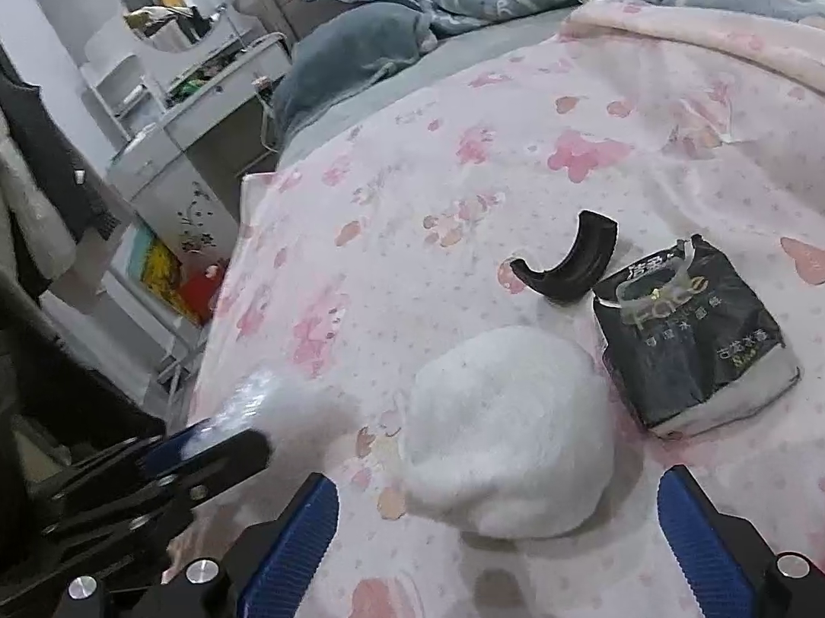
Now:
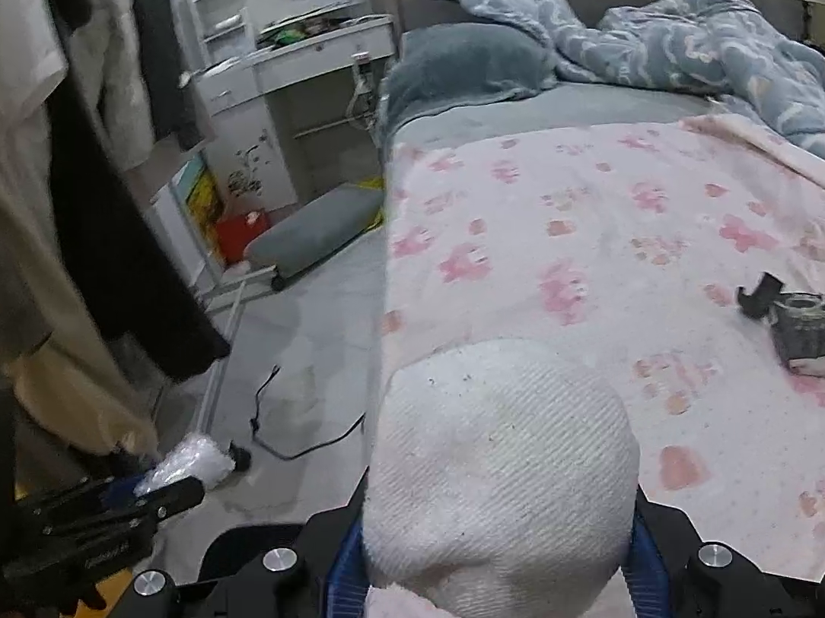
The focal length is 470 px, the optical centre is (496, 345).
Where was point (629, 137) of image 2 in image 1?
[482, 75]
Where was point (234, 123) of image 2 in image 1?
[167, 187]
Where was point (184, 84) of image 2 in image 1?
[82, 179]
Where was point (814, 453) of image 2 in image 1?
[626, 589]
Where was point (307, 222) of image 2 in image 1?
hidden
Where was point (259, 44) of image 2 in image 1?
[169, 103]
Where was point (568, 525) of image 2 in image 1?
moved
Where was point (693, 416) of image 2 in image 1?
[410, 521]
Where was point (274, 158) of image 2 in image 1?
[214, 207]
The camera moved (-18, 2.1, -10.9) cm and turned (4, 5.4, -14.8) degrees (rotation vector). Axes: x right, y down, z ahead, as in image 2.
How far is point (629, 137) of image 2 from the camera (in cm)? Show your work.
In image 1: (482, 75)
Lens distortion: too large to triangulate
Depth by eye ≈ 61.9 cm
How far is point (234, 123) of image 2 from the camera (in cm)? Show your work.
In image 1: (167, 187)
Lens distortion: too large to triangulate
Depth by eye ≈ 131.6 cm
